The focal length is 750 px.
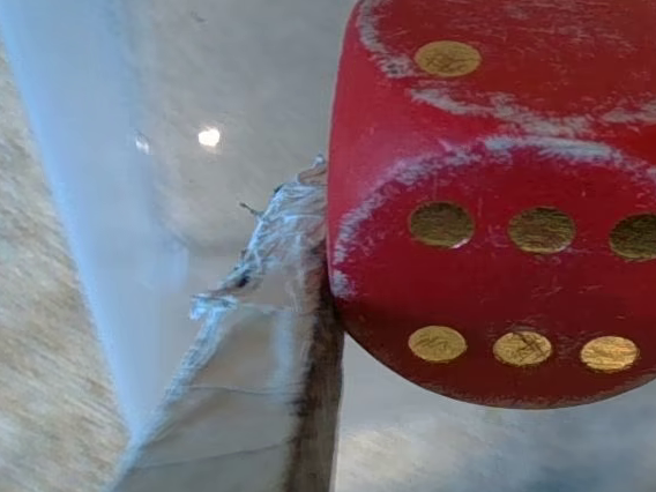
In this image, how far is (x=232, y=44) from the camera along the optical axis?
216 millimetres

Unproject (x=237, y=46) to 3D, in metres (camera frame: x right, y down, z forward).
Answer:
(-0.024, -0.056, 0.217)

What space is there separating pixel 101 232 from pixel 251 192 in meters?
0.047

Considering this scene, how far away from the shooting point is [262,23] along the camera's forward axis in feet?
0.701

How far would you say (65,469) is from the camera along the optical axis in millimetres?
315

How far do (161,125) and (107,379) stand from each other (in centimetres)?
10.7

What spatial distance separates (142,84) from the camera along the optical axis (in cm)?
22.0

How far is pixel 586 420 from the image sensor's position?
38.2cm

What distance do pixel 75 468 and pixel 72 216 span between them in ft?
0.402

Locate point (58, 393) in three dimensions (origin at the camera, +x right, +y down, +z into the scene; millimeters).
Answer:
(-94, 52, 288)

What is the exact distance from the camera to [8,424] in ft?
0.961

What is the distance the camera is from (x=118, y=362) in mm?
285

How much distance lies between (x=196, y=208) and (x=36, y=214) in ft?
0.150

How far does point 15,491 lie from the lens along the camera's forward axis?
0.317 metres
